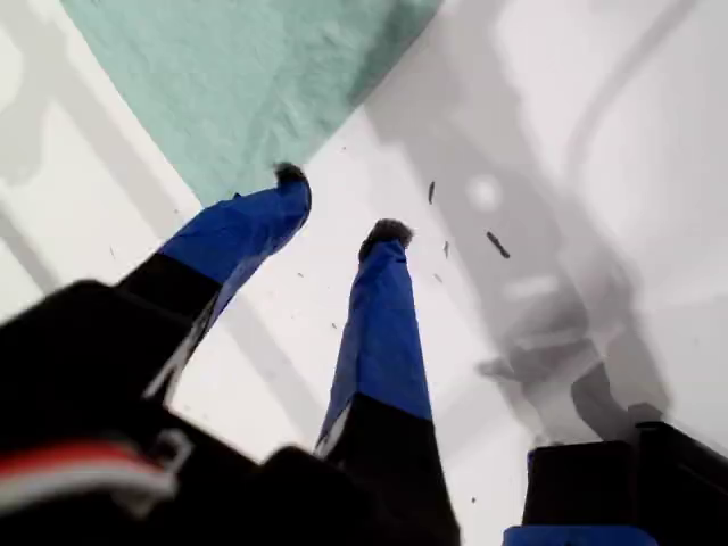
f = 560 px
Q1. distance camera the surface at (590, 142)
A1. 217 mm.

Q2. how far away is the surface at (451, 438) from the surface at (564, 287)
A2. 122 mm.

Q3. distance from camera to the surface at (56, 124)?
A3. 344 mm.

Q4. Estimate how far the surface at (581, 98) lies from the surface at (56, 124) in the physical scene.
A4. 301 mm.

